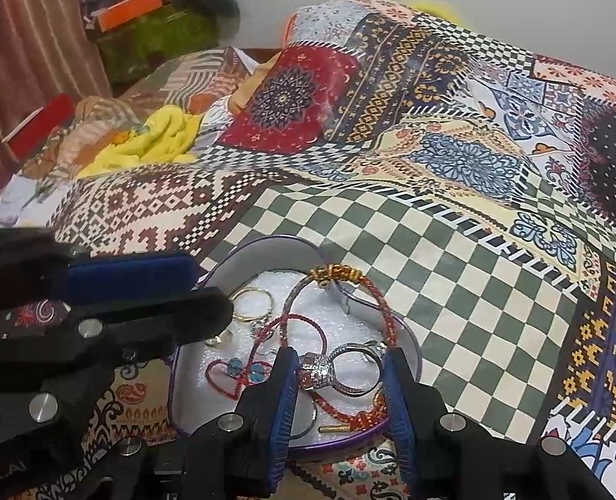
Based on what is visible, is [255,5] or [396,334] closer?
[396,334]

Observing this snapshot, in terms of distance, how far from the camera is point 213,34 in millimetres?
1433

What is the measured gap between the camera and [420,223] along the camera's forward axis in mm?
185

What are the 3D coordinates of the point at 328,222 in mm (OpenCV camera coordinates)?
(11, -16, 192)

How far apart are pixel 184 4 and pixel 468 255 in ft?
5.417

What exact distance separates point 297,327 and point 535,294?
0.431 feet

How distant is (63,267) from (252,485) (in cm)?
9.3

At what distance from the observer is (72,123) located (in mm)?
768

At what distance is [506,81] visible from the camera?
18.10 inches

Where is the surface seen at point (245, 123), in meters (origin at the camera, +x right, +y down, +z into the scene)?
(-0.099, -0.198, 0.497)

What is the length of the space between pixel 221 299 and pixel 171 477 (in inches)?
2.29

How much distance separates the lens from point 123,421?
0.141 m

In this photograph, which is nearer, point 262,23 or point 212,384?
point 212,384

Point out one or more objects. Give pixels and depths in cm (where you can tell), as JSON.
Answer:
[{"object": "heart-shaped purple tin", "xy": [404, 335], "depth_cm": 13.5}, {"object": "red-and-gold braided bracelet", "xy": [340, 276]}, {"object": "red cord heart", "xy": [232, 379]}]

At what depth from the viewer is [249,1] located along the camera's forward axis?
4.147ft

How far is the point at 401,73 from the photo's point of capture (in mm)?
435

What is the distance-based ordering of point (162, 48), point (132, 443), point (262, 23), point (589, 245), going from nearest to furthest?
point (132, 443) → point (589, 245) → point (162, 48) → point (262, 23)

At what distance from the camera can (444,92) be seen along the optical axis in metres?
0.394
